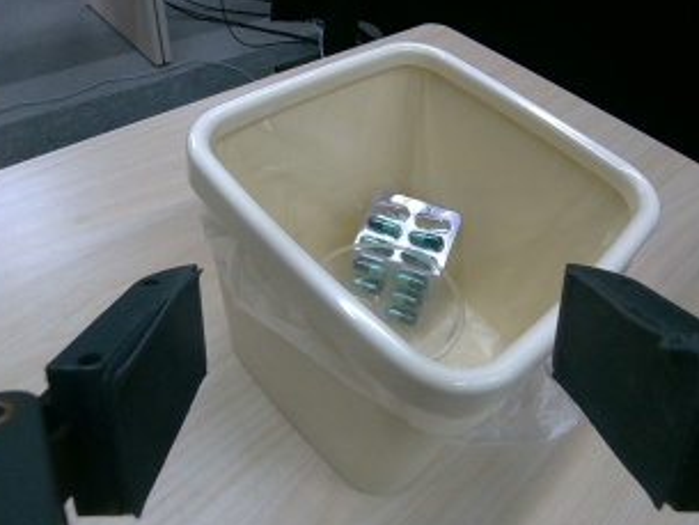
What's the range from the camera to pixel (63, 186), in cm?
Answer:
37.4
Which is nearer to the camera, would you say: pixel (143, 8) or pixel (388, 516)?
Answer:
pixel (388, 516)
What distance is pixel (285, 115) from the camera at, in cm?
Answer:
23.2
